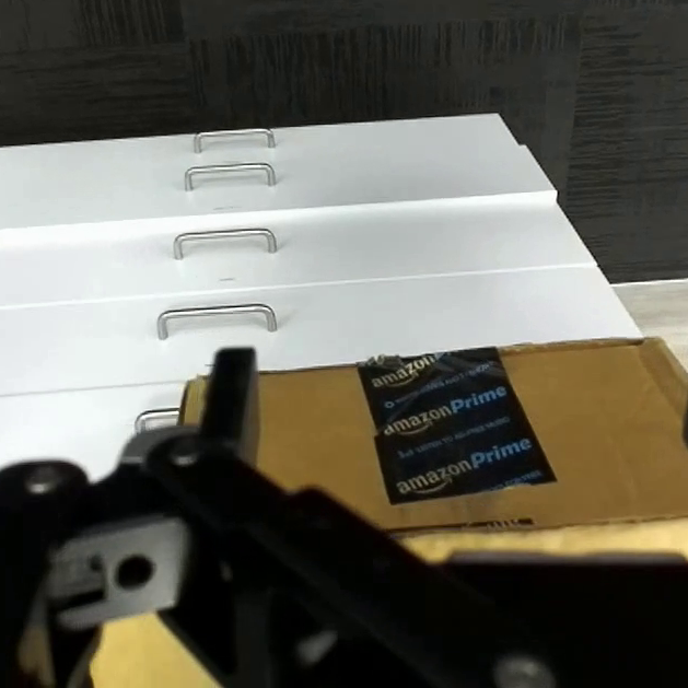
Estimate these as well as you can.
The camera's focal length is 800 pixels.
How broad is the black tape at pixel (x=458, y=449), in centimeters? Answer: approximately 6.8 centimeters
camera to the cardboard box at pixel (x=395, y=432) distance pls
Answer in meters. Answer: approximately 0.354 meters
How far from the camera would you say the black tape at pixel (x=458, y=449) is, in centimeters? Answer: approximately 34.3 centimeters
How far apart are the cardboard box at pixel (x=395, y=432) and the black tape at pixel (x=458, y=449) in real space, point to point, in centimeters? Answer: approximately 2.9 centimeters
